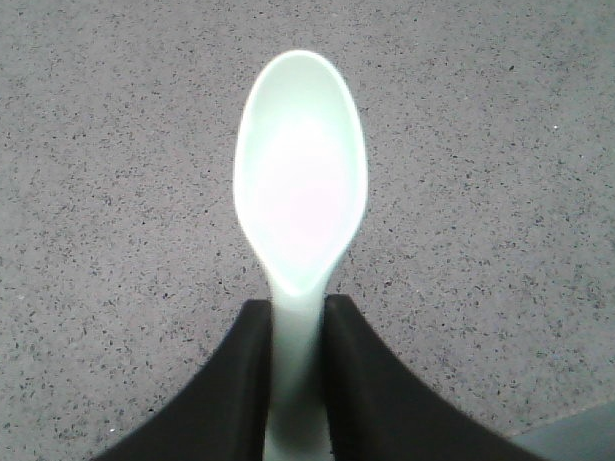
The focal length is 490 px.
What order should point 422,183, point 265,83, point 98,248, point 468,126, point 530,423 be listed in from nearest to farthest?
point 265,83, point 530,423, point 98,248, point 422,183, point 468,126

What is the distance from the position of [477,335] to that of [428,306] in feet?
0.103

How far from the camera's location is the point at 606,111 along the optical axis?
382 mm

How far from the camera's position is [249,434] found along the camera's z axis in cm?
7.3

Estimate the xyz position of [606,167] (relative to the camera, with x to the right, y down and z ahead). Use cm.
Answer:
(21.1, -4.5, 35.8)

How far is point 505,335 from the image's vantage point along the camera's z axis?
0.982 feet

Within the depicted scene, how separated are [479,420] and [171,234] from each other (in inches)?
8.30

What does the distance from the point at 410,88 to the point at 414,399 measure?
0.345 metres

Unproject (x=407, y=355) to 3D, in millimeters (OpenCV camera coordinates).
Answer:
(57, 72, 292)

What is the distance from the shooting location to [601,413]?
11.11 inches

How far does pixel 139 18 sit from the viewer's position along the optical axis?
414 mm

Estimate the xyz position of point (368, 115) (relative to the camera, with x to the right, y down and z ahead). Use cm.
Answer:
(4.6, -8.7, 37.3)

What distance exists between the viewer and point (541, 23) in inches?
16.79

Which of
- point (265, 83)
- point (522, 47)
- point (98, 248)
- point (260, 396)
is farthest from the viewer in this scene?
point (522, 47)

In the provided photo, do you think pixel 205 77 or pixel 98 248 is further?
pixel 205 77

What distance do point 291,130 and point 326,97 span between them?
13 mm

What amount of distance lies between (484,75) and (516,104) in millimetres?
35

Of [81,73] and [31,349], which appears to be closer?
[31,349]

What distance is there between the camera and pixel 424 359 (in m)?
0.291

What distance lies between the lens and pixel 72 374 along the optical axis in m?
0.279

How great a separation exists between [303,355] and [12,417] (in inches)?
9.16

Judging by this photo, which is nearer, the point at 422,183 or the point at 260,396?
the point at 260,396

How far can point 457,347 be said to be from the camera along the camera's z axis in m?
0.295
